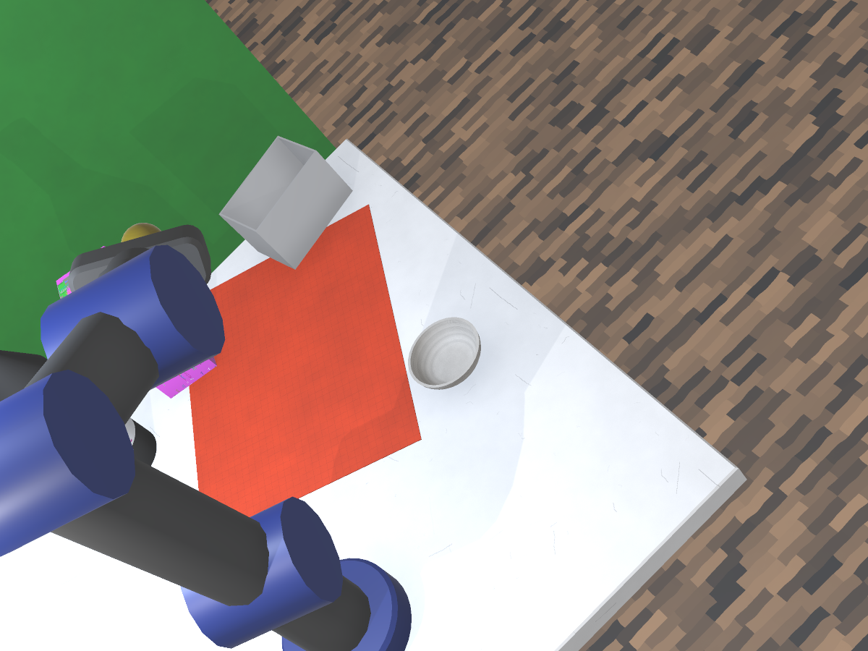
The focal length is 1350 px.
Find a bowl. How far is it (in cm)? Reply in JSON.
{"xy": [445, 354], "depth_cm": 144.7}
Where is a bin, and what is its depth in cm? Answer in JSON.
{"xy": [293, 208], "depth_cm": 160.1}
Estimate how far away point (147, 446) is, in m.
1.58
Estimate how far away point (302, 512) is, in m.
1.21
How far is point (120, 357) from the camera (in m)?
1.02
